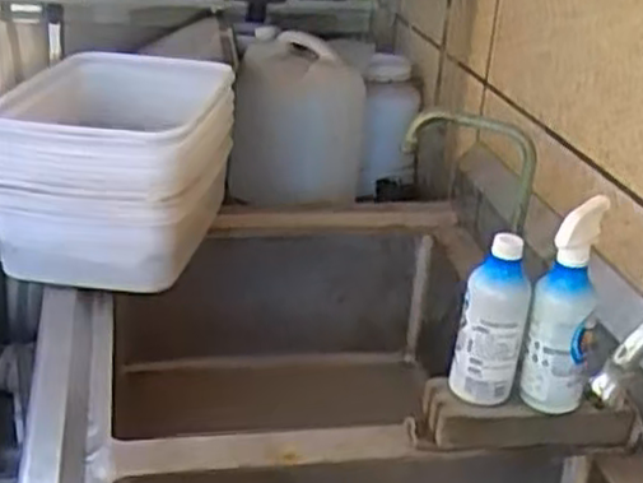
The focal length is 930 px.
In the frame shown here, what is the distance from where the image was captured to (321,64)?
1597 mm

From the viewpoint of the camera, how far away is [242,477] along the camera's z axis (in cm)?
94.5

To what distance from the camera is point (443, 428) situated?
99.5cm

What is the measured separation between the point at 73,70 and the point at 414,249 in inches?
23.52

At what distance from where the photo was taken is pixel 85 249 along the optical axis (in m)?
1.187

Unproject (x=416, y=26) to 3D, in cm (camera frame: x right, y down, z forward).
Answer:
(19.8, -44.6, 190.9)

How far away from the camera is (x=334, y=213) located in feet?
4.828

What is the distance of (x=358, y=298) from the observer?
149.9 centimetres

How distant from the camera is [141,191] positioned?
113.1cm

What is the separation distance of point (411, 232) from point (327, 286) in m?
0.158

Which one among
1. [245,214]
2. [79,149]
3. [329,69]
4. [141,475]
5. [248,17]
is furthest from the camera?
[248,17]

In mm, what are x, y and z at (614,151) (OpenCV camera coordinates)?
(357, -110, 1127)

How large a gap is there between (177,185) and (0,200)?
0.727 feet

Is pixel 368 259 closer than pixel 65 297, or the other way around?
pixel 65 297

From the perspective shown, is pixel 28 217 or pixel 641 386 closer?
pixel 641 386

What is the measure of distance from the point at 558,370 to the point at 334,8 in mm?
1150

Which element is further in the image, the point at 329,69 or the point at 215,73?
the point at 329,69

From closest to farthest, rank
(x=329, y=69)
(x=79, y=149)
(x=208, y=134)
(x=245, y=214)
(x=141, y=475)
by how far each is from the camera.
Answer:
(x=141, y=475) < (x=79, y=149) < (x=208, y=134) < (x=245, y=214) < (x=329, y=69)

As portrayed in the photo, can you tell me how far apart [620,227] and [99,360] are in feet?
2.084

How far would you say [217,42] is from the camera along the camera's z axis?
164.2 centimetres

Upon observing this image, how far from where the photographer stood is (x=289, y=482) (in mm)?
959

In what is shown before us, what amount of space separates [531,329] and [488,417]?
108 millimetres

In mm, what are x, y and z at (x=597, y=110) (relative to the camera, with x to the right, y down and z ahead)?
(357, -169, 1191)
